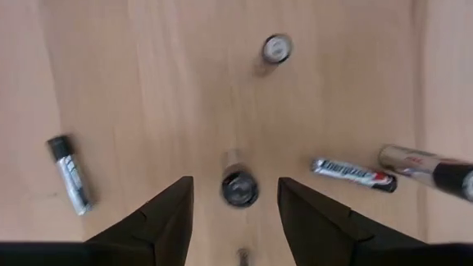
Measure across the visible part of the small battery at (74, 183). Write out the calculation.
Real size ≈ 4.3 cm
Edge pixels: (56, 136), (86, 212)
Apparent size = √((86 - 56)² + (212 - 136)²) = 82 px
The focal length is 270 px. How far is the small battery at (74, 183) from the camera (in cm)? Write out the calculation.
Depth = focal length · real size / apparent size = 270 · 4.3 / 82 = 14.2 cm
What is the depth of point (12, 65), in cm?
13.9
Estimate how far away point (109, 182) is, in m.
0.146
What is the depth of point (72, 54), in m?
0.138
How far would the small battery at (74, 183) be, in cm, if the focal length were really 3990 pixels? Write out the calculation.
Depth = focal length · real size / apparent size = 3990 · 4.3 / 82 = 209.2 cm
